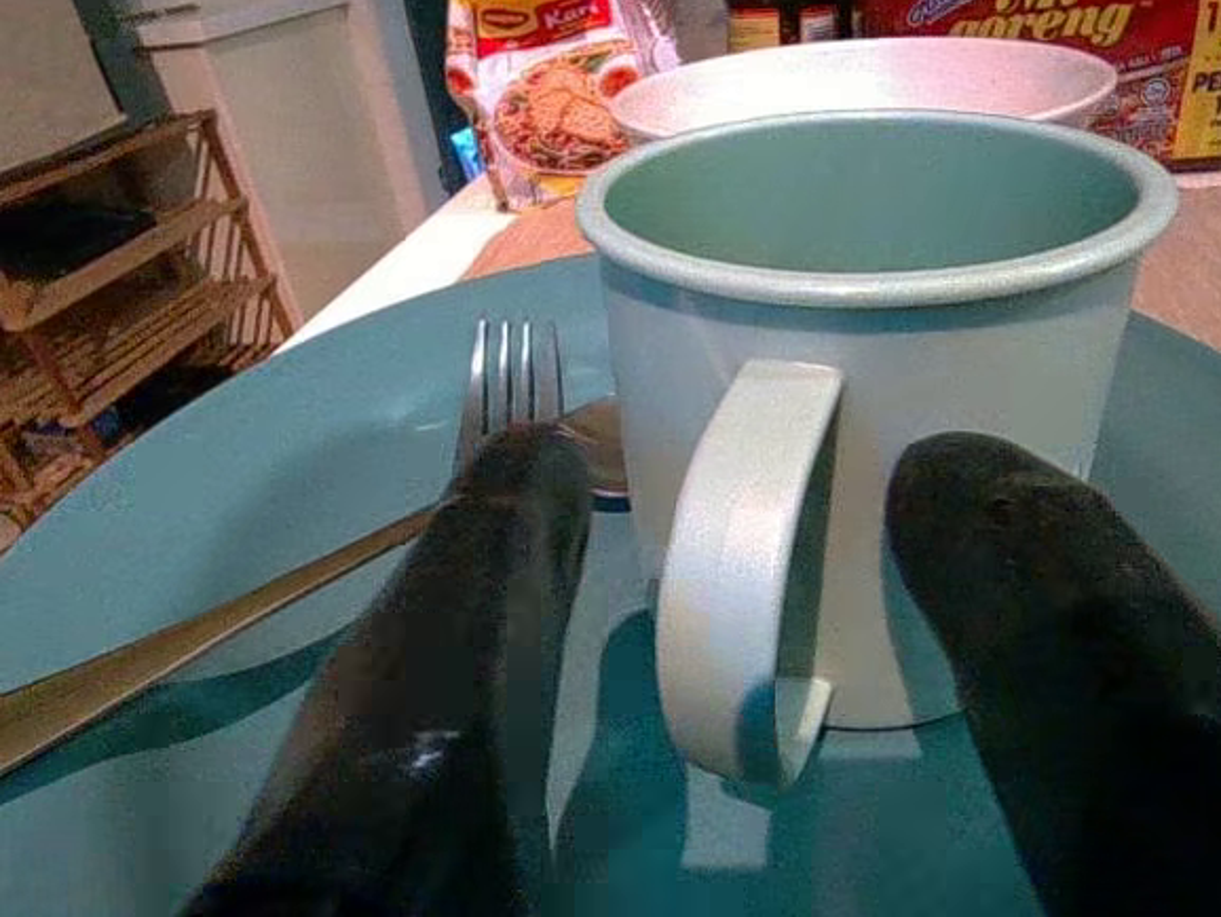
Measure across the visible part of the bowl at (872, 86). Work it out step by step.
Real span ≈ 16.0 cm
Opposite edges: (617, 96), (1115, 77)
Span in pixels = √((1115 − 617)² + (96 − 77)²) = 498 px
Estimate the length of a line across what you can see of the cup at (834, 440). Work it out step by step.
Real span ≈ 7.4 cm
Opposite edges: (629, 476), (1106, 394)
Span in pixels = √((1106 − 629)² + (476 − 394)²) = 484 px
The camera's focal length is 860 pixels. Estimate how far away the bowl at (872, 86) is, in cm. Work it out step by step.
Distance = focal length × real span / span in pixels = 860 × 16.0 / 498 = 27.6 cm
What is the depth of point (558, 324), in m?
0.228
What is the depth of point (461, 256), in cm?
36.4
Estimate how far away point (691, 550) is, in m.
0.090
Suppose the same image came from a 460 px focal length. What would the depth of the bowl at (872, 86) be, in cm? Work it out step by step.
Distance = focal length × real span / span in pixels = 460 × 16.0 / 498 = 14.8 cm
